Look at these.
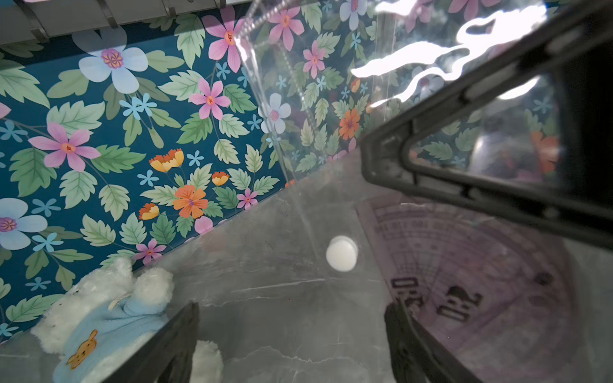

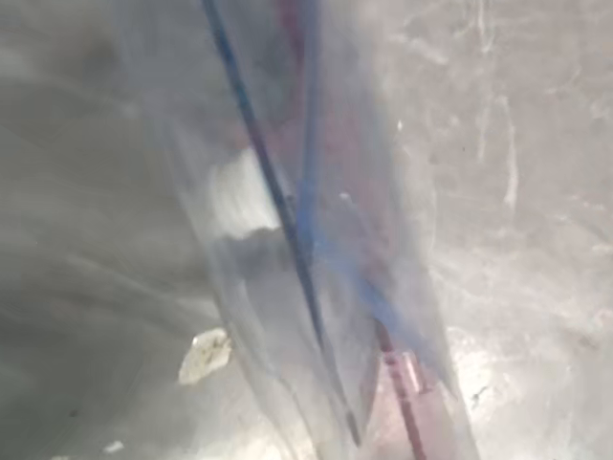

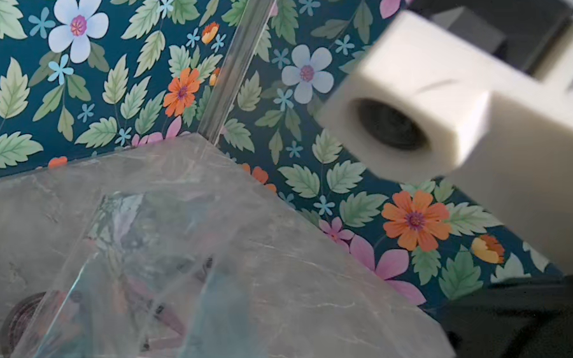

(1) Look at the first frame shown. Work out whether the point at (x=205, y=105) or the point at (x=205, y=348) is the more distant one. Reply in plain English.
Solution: the point at (x=205, y=105)
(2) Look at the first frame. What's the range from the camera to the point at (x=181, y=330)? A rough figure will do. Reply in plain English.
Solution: 80 millimeters.
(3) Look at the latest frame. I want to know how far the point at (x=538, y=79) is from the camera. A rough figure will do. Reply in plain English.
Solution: Approximately 119 millimeters.
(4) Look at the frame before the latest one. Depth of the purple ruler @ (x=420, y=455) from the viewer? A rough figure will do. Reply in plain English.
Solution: Somewhere near 161 millimeters.
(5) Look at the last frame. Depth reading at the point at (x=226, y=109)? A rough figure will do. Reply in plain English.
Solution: 820 millimeters.
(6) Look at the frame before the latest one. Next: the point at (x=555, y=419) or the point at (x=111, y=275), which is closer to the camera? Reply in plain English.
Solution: That's the point at (x=111, y=275).
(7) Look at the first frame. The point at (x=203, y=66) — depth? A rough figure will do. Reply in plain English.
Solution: 398 millimeters or so.
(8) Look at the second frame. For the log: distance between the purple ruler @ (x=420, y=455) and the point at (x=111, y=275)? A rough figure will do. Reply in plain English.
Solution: It's about 86 millimeters.
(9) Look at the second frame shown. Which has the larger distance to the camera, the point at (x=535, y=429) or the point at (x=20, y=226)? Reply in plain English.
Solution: That's the point at (x=535, y=429).
